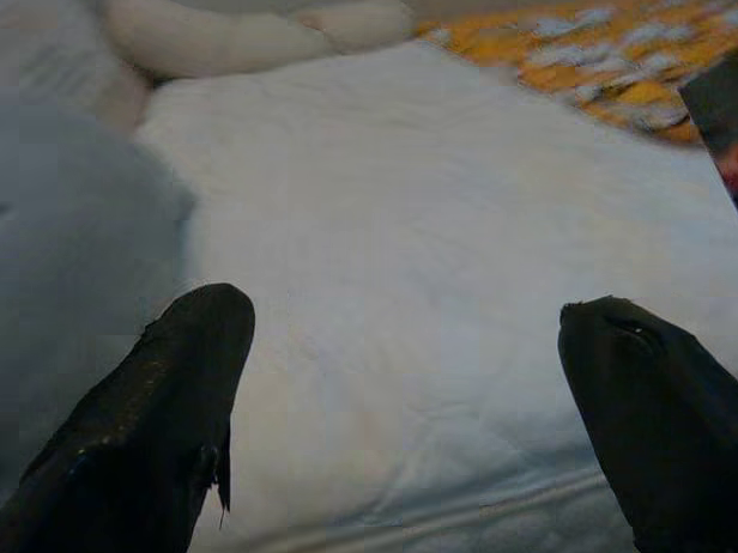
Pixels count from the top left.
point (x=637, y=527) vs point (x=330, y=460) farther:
Point (x=330, y=460).
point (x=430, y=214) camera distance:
585mm.
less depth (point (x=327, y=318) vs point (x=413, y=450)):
Point (x=413, y=450).
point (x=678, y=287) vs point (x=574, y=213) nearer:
Point (x=678, y=287).
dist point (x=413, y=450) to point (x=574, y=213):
349mm.
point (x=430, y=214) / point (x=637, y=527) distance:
524mm.
